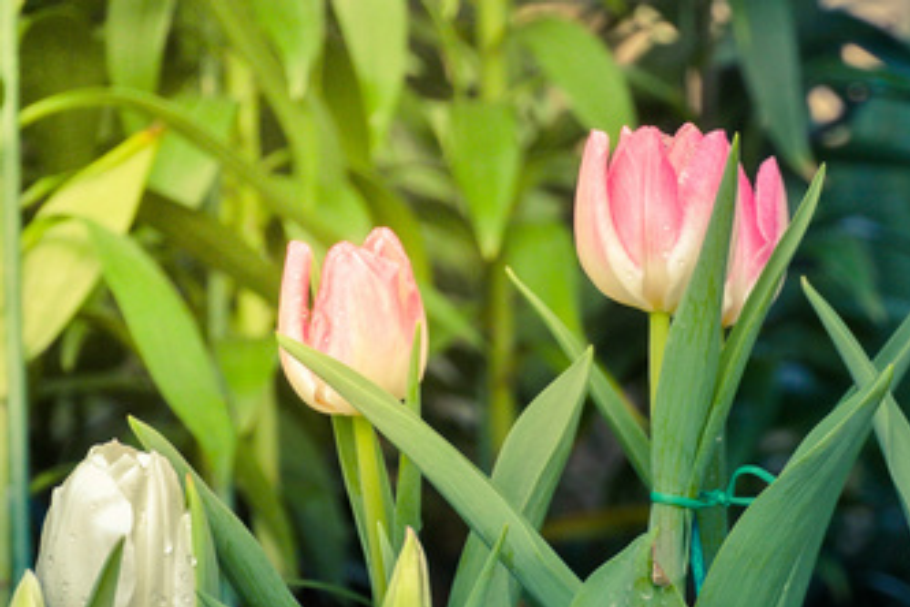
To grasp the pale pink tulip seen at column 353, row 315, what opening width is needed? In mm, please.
It measures about 40 millimeters.
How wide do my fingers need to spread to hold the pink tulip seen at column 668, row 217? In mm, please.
About 57 millimeters, judging by the image.
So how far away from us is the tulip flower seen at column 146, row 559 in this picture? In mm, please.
Roughly 611 millimeters from the viewpoint.
